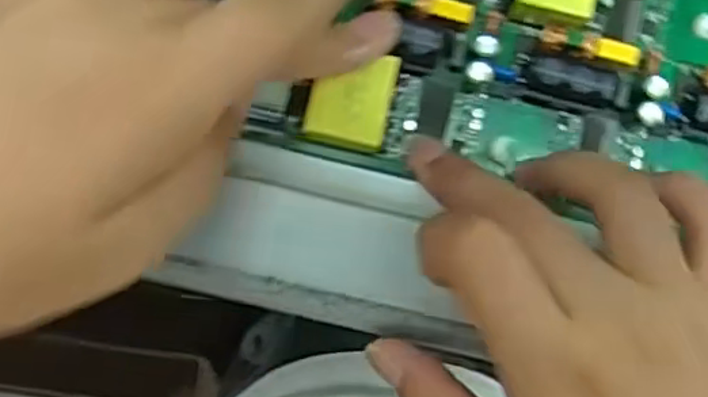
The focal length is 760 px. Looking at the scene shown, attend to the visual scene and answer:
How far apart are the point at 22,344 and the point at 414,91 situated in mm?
460

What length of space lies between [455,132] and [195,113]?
103mm

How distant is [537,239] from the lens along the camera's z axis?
7.90 inches

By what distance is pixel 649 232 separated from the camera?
20.1 cm

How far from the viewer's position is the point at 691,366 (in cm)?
19.4

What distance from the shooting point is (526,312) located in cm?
19.8

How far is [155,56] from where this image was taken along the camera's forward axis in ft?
0.53

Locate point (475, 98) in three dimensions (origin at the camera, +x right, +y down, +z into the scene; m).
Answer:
(0.041, -0.034, 0.249)

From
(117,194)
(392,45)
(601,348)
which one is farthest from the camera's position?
(392,45)

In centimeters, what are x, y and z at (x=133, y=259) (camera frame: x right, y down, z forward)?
(-5.2, 1.4, 18.4)

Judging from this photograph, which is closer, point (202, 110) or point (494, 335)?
point (202, 110)

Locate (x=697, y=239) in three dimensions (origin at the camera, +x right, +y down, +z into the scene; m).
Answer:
(0.097, 0.011, 0.211)

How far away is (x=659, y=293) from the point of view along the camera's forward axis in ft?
0.64

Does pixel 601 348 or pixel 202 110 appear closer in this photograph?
pixel 202 110

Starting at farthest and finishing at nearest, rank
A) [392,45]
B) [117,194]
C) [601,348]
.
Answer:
[392,45] > [601,348] > [117,194]

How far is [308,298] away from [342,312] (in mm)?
12

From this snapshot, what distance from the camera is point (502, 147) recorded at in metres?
0.25

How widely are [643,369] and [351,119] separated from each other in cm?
10.5

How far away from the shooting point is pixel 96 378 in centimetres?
61.8

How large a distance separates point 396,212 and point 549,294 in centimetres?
6.5

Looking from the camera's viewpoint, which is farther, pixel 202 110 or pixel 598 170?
pixel 598 170

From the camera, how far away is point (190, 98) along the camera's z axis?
0.17 metres

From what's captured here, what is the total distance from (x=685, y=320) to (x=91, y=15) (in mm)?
165
